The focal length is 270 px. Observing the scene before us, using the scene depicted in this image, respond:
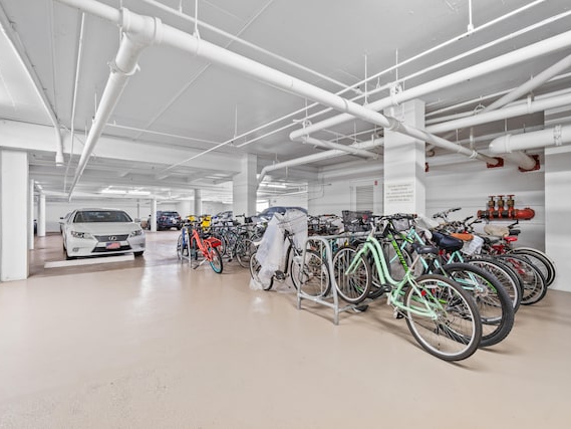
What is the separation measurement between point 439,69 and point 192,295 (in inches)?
161

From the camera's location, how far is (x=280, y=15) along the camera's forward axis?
2313 millimetres

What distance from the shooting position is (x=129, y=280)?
4.41 metres

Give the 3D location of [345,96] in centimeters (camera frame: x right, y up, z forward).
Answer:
(86, 166, 383)

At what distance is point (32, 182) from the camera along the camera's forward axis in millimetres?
9792

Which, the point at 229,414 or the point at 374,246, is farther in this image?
the point at 374,246

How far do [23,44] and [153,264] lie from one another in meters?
4.17

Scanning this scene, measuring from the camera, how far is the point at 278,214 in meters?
3.58

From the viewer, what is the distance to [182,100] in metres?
4.10

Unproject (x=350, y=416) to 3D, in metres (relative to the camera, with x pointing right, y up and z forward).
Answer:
(0.34, -1.05, 1.41)

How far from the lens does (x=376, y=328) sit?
250 cm

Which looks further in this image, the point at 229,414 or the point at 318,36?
the point at 318,36

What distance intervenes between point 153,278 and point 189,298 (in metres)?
1.49

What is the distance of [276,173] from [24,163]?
5697mm

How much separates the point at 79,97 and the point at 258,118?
8.48ft

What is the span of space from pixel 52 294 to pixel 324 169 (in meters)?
7.69

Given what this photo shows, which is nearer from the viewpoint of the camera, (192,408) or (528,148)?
(192,408)

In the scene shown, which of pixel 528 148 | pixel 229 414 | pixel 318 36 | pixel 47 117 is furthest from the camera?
pixel 47 117

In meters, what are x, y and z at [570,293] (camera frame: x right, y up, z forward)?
(3.85, -1.07, 3.57)

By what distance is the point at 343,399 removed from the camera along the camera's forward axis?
153cm

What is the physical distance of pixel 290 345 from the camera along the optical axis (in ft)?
7.19

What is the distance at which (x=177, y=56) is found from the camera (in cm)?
294

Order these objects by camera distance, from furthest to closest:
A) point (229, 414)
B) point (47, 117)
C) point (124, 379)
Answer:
point (47, 117) → point (124, 379) → point (229, 414)
